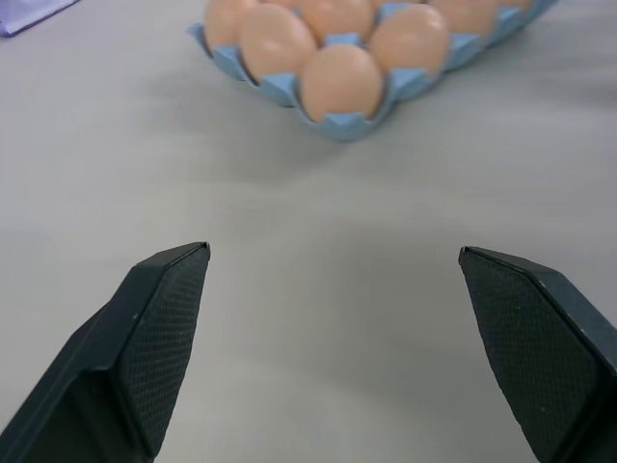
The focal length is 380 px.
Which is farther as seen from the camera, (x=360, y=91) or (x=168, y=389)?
(x=360, y=91)

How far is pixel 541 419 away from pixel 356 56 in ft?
0.560

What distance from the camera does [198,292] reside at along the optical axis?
0.311 ft

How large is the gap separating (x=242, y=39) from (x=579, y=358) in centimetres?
20.3

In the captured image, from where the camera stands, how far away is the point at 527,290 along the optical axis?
7.4 centimetres

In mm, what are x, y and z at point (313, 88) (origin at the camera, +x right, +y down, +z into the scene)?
(3, -73, 192)

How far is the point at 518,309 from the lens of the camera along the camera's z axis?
76mm

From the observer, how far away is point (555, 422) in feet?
0.212

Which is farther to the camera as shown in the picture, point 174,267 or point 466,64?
point 466,64

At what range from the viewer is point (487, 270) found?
9.1cm

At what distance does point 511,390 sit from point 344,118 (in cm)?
14.8

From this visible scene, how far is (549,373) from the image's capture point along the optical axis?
0.067 m

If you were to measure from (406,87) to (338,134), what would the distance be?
0.146 feet

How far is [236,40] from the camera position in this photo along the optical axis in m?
0.209

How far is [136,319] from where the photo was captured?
63 millimetres

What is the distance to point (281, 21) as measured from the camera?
191 mm

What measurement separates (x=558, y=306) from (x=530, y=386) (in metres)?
0.017

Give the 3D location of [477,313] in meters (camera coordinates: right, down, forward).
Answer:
(0.042, 0.020, 0.094)

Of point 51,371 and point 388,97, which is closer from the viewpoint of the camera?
point 51,371

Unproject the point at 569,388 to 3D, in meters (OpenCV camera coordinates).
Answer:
(0.043, 0.026, 0.062)

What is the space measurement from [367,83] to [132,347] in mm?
168
